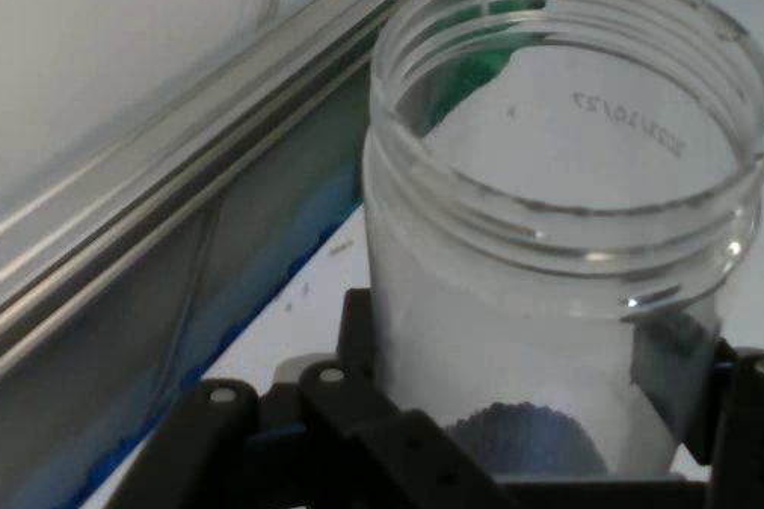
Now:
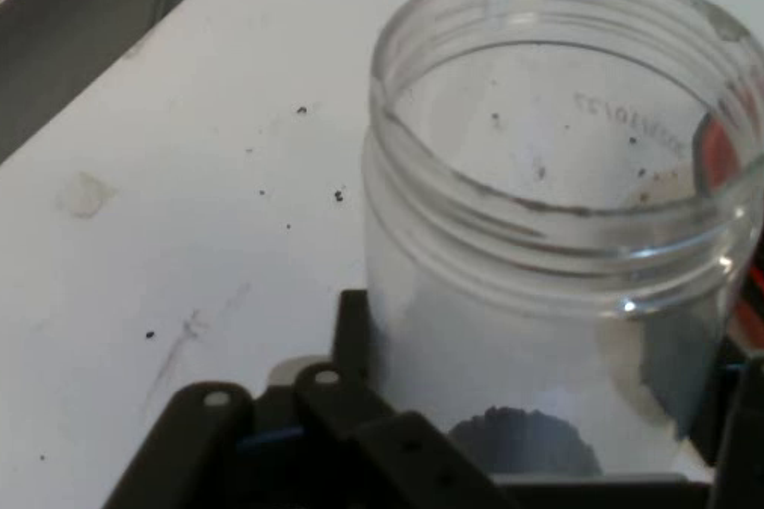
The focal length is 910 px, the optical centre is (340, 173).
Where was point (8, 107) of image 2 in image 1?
[37, 405]
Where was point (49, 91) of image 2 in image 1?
[77, 382]
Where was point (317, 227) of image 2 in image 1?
out of view
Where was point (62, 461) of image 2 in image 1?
out of view
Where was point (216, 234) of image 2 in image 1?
out of view
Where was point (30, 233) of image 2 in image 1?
out of view
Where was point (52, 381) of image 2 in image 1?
out of view
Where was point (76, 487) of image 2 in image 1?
out of view
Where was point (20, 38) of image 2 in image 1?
[53, 343]
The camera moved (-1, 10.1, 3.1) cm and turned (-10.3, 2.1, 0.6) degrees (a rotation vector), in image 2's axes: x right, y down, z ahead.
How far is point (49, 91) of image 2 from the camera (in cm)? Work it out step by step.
In image 1: (77, 382)
Lens distortion: small
With the camera's turn undone = (77, 382) rotated by (10.3, -2.1, -0.6) degrees = (49, 219)
Disparity in y = 219 - 91 = 128 px
Pixels from centre = 219 - 173 = 46 px
Depth = (focal length * move down - pixels from centre * move ahead) / disparity = (910 * 10.1 - 46 * 3.1) / 128 = (9191 - 142.6) / 128 = 9048.4 / 128 = 70.7 cm
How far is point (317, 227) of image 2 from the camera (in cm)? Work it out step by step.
In image 1: out of view, so can't triangulate
Depth: about 34.7 cm
